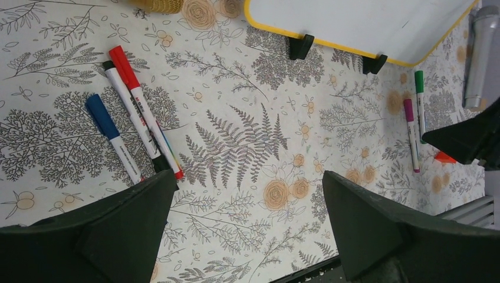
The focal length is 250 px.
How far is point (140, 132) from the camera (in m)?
0.245
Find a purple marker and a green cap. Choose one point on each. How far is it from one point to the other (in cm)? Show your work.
Purple marker: pixel (408, 106), depth ≈ 46.5 cm
Green cap: pixel (419, 73), depth ≈ 47.7 cm
Gap across the image ≈ 6.9 cm
Depth gap = 47.7 - 46.5 = 1.2 cm
Distance = √(gap across the image² + depth gap²) = √(6.9² + 1.2²) = 7.0 cm
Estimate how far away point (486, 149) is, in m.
0.341
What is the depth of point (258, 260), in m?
0.321
